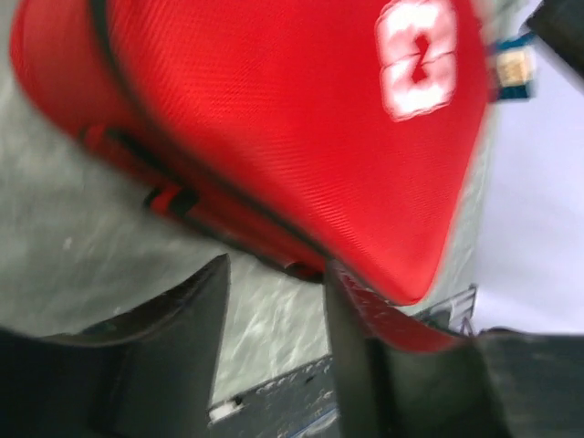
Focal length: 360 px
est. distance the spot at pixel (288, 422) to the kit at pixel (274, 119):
29.4 cm
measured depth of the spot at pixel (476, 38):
23.2 cm
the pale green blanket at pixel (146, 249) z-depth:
Not visible
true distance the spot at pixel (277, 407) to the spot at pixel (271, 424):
1.5 cm
